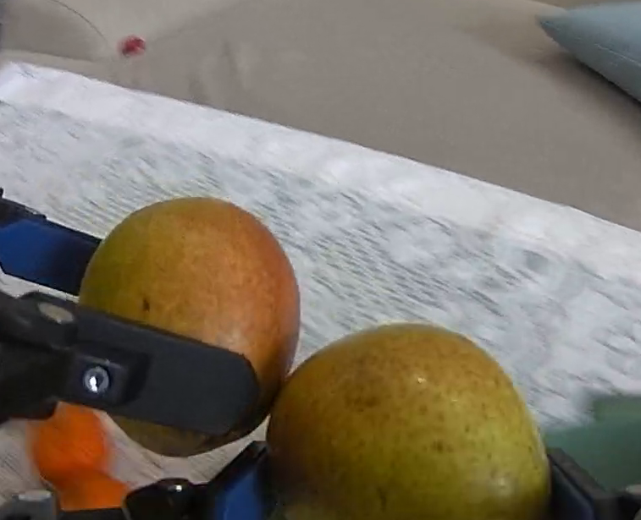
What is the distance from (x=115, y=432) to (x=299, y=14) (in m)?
0.71

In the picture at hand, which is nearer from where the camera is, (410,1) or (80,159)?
(80,159)

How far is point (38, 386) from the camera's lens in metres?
0.10

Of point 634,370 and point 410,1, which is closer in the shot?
point 634,370

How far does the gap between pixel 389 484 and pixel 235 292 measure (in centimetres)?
5.9

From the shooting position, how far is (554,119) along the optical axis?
0.62 metres

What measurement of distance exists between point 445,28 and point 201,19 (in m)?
0.38

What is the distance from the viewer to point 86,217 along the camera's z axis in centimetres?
50.1

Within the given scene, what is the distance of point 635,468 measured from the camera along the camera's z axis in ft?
0.73

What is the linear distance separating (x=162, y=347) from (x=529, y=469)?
2.87 inches

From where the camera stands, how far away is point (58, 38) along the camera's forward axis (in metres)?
0.88

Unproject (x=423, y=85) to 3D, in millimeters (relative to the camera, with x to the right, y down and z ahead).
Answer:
(109, -193, 675)

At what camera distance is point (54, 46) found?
889 mm

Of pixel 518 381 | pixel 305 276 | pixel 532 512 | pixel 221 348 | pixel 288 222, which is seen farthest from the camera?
pixel 288 222

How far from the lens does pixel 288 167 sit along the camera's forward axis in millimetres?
551

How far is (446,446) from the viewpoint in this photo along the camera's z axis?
104mm

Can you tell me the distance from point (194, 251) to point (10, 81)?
0.79 m

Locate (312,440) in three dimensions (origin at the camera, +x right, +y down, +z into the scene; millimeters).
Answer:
(-2, 33, 112)

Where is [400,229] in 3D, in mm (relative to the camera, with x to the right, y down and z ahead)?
(60, -23, 472)

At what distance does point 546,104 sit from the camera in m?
0.64

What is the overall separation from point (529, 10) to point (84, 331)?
954 millimetres

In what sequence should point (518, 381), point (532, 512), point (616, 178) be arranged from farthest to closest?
point (616, 178) > point (518, 381) > point (532, 512)

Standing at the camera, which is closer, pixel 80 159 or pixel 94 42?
pixel 80 159
